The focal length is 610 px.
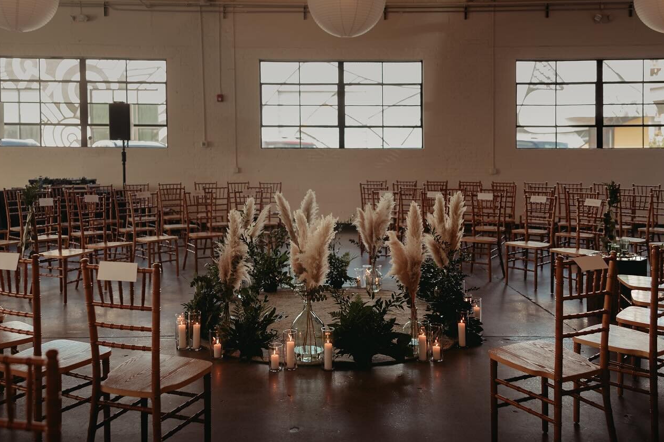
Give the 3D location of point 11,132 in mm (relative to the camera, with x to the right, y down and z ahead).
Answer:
(-5553, -1530, 10703)

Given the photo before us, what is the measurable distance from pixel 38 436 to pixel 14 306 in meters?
3.51

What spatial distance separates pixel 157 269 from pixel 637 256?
3978mm

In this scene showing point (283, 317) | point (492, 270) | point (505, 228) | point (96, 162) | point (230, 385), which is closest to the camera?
point (230, 385)

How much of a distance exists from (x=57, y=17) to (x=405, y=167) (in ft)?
21.2

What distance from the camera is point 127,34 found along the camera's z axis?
1053 centimetres

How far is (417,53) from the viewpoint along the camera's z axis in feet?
35.2

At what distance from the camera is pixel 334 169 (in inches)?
425

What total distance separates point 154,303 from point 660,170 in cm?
1050

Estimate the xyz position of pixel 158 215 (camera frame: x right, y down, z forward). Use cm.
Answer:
(-211, -7, 750)

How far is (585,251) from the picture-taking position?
567 cm

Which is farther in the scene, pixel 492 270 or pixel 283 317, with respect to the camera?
pixel 492 270

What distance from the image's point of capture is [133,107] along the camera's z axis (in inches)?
424

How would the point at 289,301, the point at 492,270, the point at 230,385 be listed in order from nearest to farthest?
the point at 230,385, the point at 289,301, the point at 492,270

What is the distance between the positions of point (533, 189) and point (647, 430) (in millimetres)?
6797

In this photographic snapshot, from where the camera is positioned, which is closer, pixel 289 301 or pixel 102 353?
pixel 102 353

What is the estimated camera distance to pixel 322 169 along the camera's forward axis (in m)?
10.8

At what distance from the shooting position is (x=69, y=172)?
34.7 feet

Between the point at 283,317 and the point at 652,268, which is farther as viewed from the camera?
the point at 283,317

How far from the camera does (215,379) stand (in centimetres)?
366

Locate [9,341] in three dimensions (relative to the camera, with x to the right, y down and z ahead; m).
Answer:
(-1.56, 0.59, 3.01)

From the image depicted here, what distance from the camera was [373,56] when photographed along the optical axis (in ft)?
35.1

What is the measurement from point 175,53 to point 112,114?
1847mm
